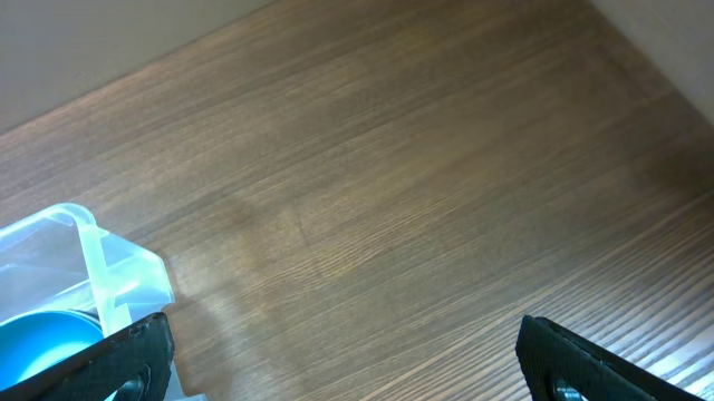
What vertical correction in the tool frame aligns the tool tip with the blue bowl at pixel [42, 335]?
Go 0.195m down.
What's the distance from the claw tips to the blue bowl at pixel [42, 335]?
I estimate 0.407m.
